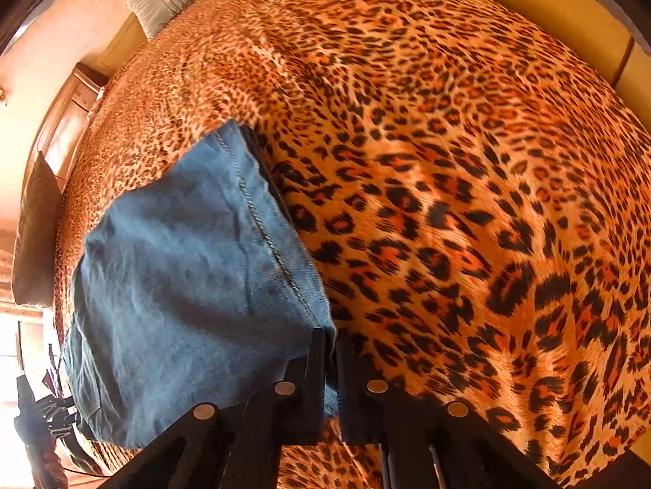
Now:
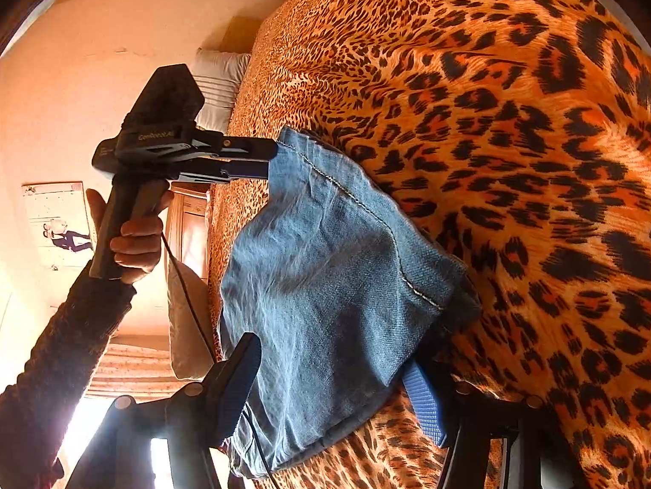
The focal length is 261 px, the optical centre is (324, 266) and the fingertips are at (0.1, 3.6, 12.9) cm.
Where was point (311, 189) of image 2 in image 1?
[240, 233]
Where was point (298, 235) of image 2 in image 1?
[205, 261]
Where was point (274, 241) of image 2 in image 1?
[169, 242]
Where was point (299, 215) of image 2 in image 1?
[215, 246]
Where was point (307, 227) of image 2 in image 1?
[219, 262]
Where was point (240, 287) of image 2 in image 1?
[109, 253]
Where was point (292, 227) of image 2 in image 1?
[200, 249]
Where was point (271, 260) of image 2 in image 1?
[157, 253]
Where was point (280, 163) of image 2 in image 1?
[205, 156]
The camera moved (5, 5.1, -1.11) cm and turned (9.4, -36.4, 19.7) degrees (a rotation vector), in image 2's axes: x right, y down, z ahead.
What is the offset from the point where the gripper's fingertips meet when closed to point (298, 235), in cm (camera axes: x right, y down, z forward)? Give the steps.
In image 1: (205, 261)
Lens distortion: too large to triangulate
Depth by eye ≈ 18.8 cm
Right of the camera = (x − centre x) × depth ÷ focal length = (298 − 324) × 18.8 ÷ 261 = -1.9 cm
Down from the camera = (y − centre y) × depth ÷ focal length = (235 − 266) × 18.8 ÷ 261 = -2.2 cm
Offset = (right, down, depth) − fingertips = (-1.9, -2.2, 18.8) − (0.1, 3.6, 12.9) = (-2.0, -5.8, 5.9) cm
Is that point where the fingertips would close? no
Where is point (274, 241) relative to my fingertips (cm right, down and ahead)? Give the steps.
In image 1: (169, 242)
Lens distortion: too large to triangulate
Depth by eye ≈ 22.0 cm
Right of the camera = (x − centre x) × depth ÷ focal length = (274 − 324) × 22.0 ÷ 261 = -4.2 cm
Down from the camera = (y − centre y) × depth ÷ focal length = (241 − 266) × 22.0 ÷ 261 = -2.1 cm
Offset = (right, down, depth) − fingertips = (-4.2, -2.1, 22.0) − (0.1, 3.6, 12.9) = (-4.3, -5.7, 9.1) cm
Is that point where the fingertips would close? no
